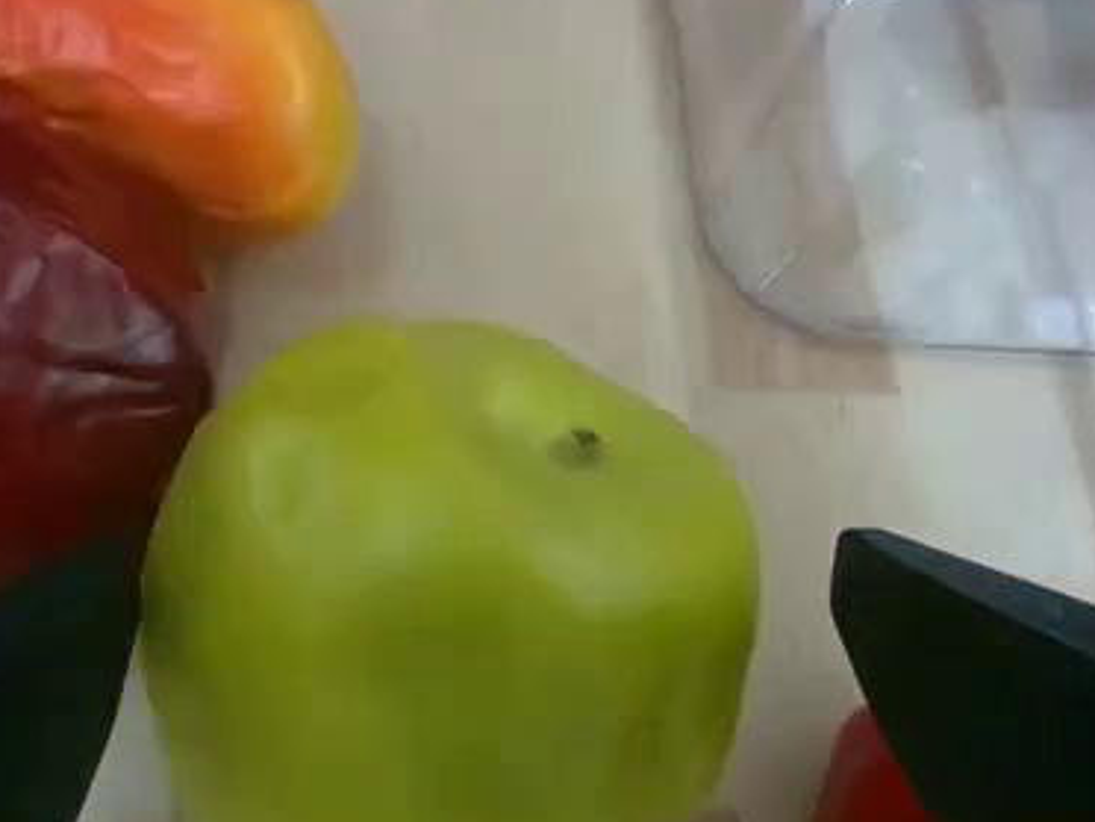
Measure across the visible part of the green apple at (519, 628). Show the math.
Real span ~ 6.8 cm
Endpoints: (143, 598), (751, 647)
Span in pixels = sqrt((751 - 143)**2 + (647 - 598)**2) = 610 px
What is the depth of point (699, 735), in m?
0.10
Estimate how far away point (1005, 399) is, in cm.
18.8
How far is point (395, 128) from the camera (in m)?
0.20
